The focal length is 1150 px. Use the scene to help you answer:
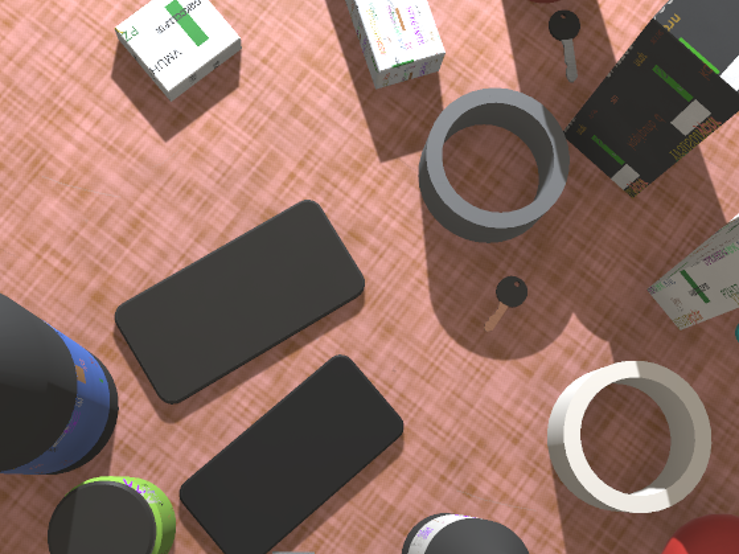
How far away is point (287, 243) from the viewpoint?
2.584ft

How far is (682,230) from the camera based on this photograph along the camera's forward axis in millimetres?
818

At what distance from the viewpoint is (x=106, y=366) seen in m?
0.772

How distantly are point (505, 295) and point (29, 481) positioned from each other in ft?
1.121

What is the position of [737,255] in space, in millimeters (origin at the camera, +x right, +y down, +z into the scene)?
(211, -12, 657)

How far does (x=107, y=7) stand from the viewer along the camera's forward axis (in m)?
0.817

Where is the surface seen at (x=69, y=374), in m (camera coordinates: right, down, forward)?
(-0.154, 0.050, 0.595)

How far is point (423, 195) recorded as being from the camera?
80.1cm

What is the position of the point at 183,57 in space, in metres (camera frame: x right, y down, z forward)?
(-0.128, -0.151, 0.792)

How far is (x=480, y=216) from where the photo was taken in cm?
76.0

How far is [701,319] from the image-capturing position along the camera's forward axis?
0.760m

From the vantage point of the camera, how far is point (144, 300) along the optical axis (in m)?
0.774

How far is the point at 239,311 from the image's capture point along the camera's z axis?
777 mm
